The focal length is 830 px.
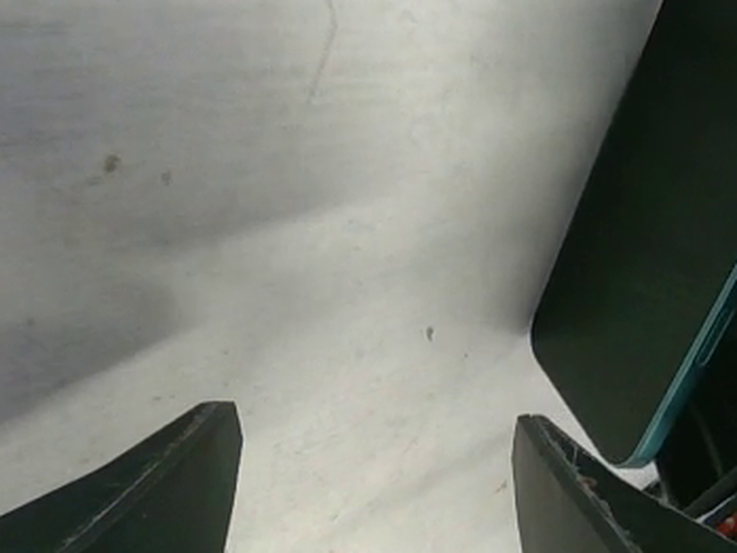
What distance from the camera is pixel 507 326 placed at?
26.8 cm

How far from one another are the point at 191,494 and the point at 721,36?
170mm

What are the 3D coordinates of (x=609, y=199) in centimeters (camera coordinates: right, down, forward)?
(7.0, -2.2, 24.1)

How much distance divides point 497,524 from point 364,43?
0.256m

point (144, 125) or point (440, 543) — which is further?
point (440, 543)

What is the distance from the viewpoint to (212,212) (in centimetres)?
15.7

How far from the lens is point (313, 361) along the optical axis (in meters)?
0.202

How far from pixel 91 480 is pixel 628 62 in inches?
7.63

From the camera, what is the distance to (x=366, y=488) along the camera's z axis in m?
0.254

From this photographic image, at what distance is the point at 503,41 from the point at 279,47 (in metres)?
0.065

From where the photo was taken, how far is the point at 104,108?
0.433 ft

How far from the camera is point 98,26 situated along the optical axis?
0.125 m

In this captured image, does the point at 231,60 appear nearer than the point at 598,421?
Yes

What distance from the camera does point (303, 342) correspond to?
196 millimetres

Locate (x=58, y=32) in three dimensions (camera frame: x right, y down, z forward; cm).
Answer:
(-4.4, -3.4, 12.1)

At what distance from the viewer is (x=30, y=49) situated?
0.392 ft

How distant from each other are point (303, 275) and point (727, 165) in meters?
0.107

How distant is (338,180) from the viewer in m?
0.178

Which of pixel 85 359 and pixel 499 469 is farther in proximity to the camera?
pixel 499 469

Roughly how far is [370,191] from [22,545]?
11.8 cm

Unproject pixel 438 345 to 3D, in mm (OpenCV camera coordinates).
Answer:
(20, 20, 242)

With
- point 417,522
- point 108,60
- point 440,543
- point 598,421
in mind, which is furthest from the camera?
point 440,543

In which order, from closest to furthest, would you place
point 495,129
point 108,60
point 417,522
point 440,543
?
point 108,60, point 495,129, point 417,522, point 440,543
